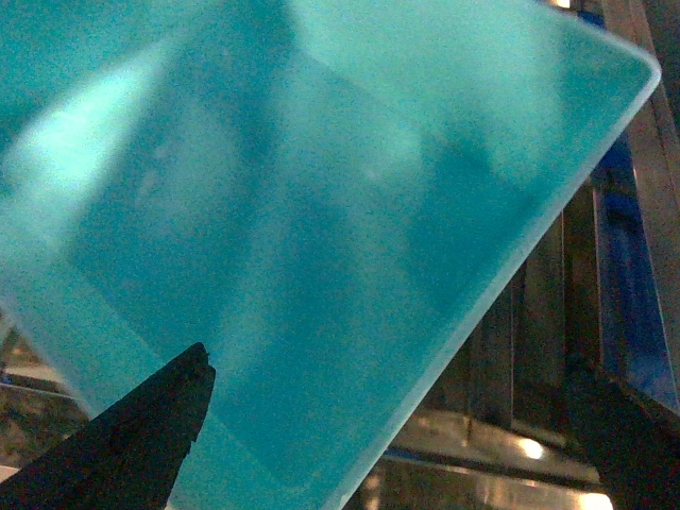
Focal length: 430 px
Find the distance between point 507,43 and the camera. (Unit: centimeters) 20.5 centimeters
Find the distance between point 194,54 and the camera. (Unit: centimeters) 31.0 centimeters
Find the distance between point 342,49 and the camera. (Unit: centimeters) 28.1 centimeters
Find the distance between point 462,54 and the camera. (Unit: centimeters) 22.4 centimeters
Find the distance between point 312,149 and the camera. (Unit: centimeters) 27.9 centimeters
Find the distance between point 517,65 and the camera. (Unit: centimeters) 20.9 centimeters
